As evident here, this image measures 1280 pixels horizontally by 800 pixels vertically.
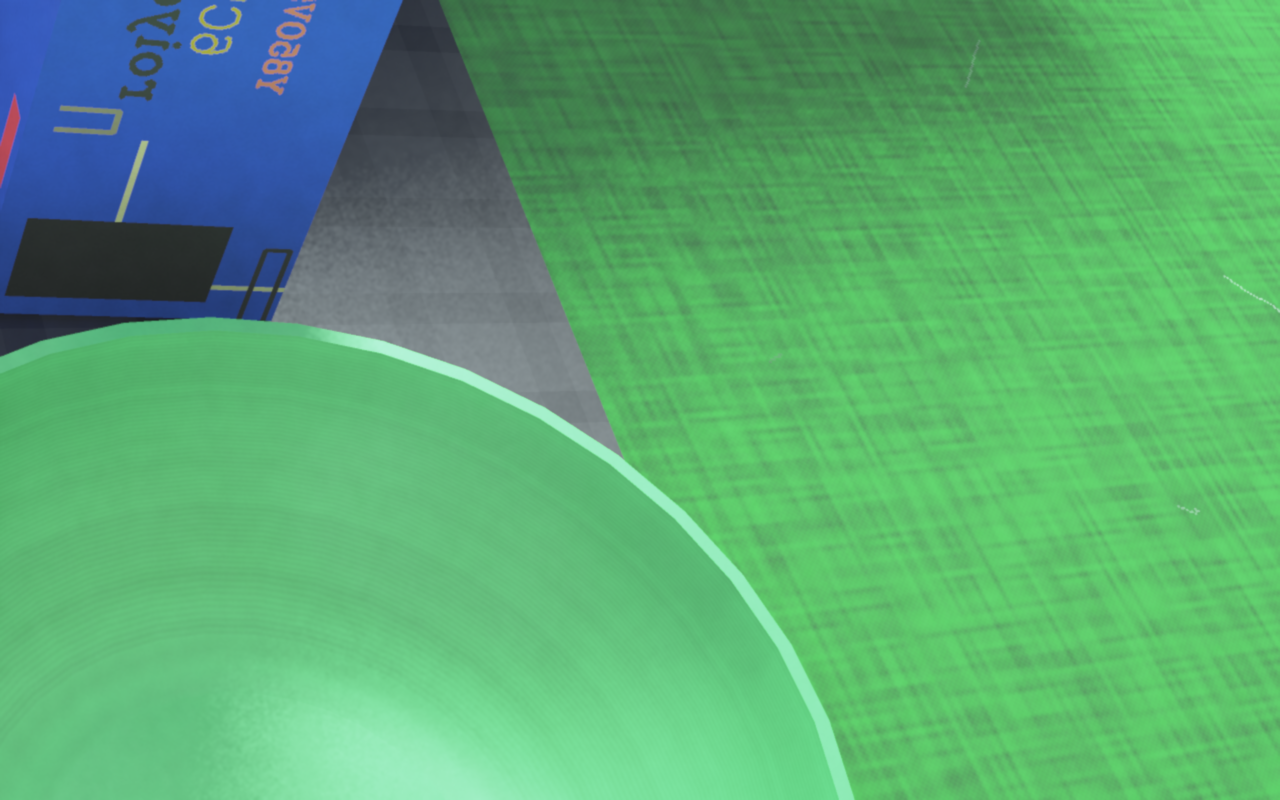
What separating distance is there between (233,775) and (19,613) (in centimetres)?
4.6

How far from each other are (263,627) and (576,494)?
61 millimetres

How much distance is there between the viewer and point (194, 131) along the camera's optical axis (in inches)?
18.75

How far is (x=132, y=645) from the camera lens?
457 mm

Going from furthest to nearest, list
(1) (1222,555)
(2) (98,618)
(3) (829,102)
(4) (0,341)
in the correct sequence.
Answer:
(3) (829,102), (1) (1222,555), (4) (0,341), (2) (98,618)

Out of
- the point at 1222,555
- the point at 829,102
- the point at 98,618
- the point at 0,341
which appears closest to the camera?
the point at 98,618

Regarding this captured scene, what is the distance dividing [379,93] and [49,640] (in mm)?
180

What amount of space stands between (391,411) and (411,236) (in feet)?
0.299

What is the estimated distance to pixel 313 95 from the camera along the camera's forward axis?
0.478 metres

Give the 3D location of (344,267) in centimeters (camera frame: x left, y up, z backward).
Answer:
(6.2, 2.8, -54.4)

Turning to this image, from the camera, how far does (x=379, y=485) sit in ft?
1.564

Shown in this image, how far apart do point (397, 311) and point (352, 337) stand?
0.072 meters

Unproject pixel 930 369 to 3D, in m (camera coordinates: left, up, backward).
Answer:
(-0.066, 0.007, -0.595)

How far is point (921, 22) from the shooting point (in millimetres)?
683

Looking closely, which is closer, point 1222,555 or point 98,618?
point 98,618

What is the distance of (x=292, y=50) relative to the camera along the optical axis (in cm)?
46.7

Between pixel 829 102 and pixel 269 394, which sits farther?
pixel 829 102

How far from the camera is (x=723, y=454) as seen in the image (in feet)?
1.811

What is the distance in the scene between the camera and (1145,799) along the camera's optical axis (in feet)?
1.748

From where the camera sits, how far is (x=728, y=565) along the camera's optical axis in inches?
18.45

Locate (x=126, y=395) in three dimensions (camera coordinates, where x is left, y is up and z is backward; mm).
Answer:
(90, 1, -455)

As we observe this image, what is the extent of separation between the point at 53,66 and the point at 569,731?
149 mm

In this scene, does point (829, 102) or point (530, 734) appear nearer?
point (530, 734)
